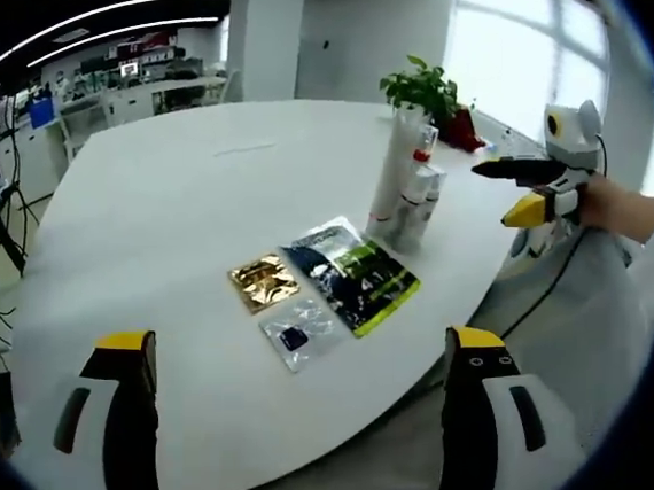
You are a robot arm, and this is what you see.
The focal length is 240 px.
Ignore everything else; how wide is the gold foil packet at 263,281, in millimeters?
63
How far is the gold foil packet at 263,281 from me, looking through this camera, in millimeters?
270
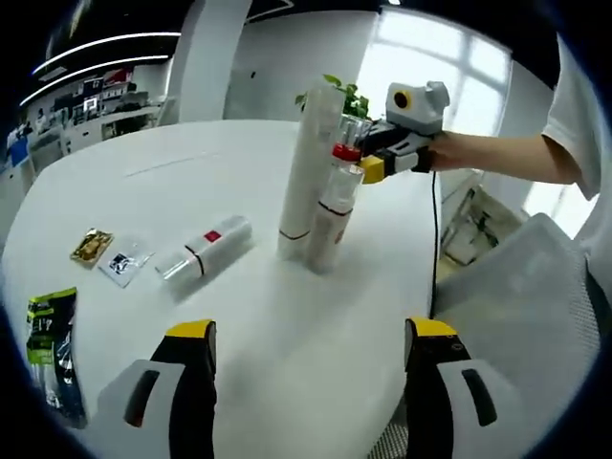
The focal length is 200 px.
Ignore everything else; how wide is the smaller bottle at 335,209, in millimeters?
32
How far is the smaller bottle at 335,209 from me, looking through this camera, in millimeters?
182
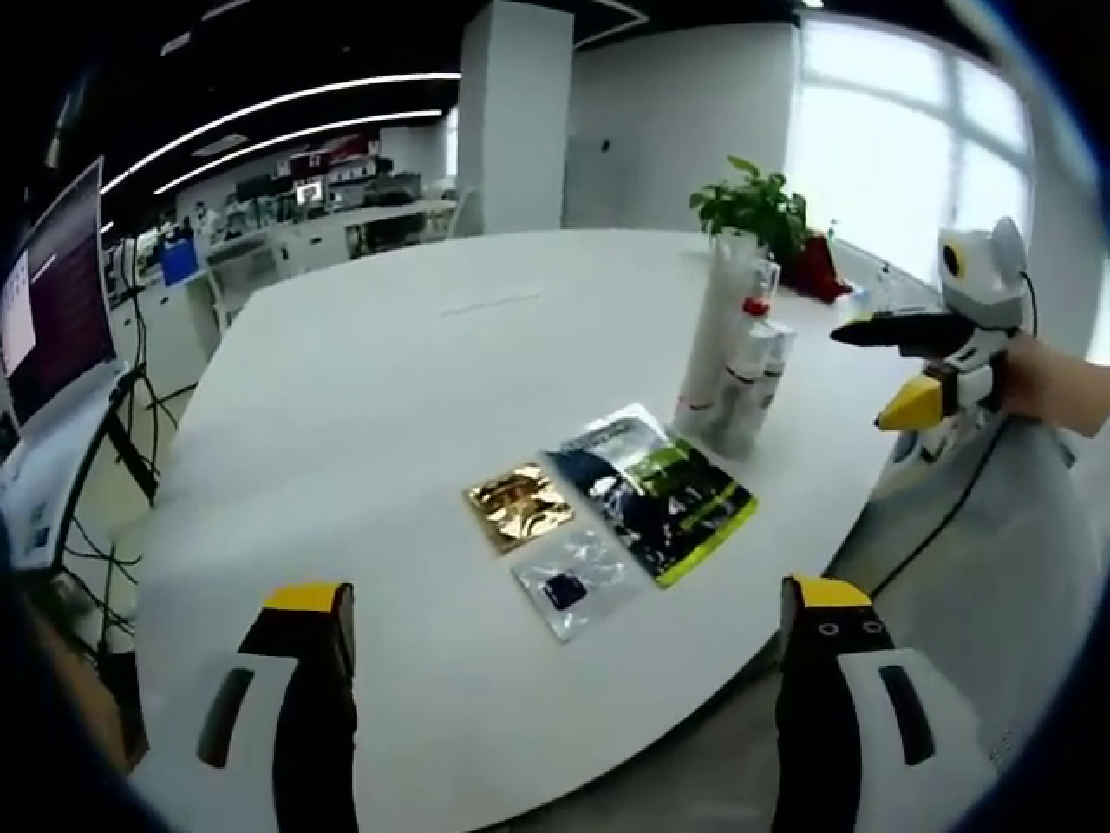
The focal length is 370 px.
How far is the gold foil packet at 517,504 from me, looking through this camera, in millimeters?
269
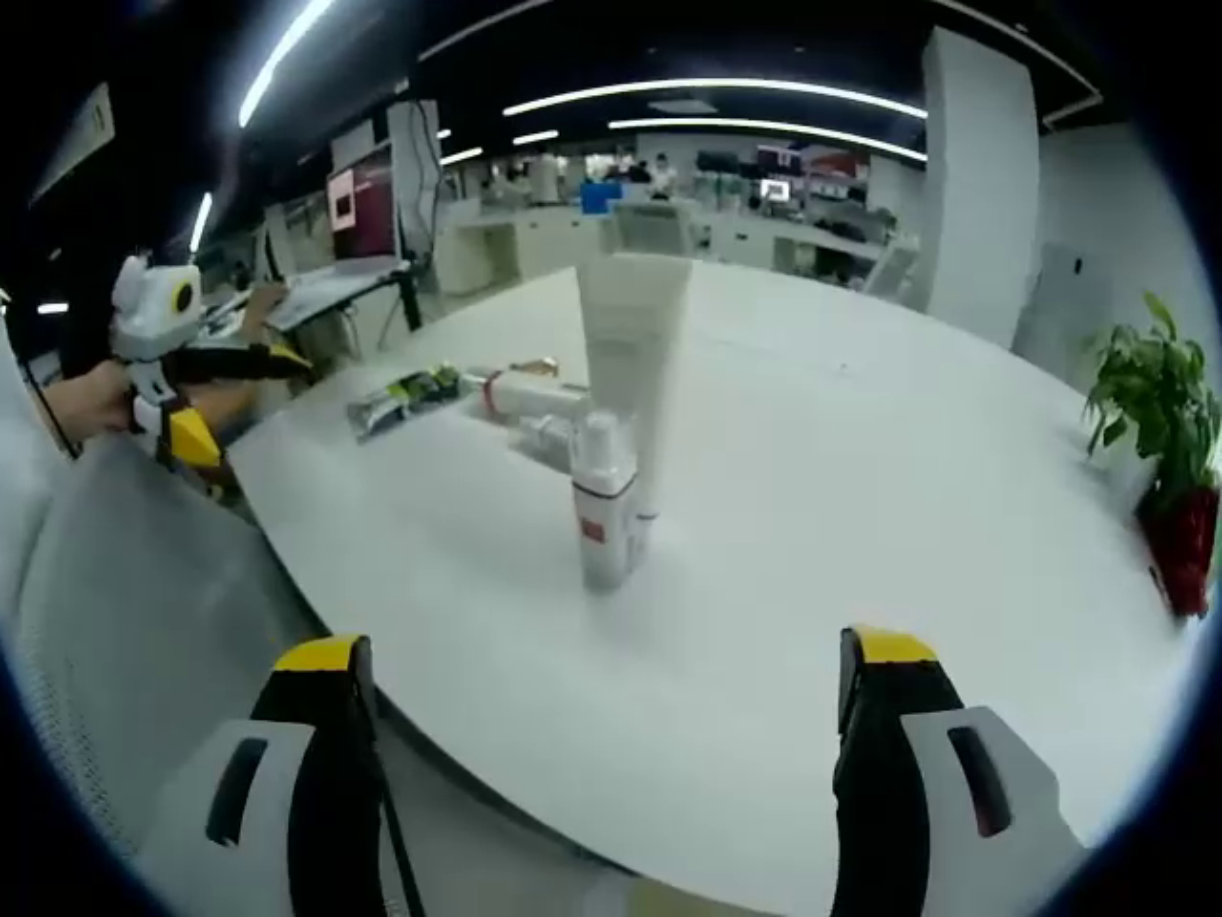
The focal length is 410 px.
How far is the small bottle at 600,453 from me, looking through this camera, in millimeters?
191
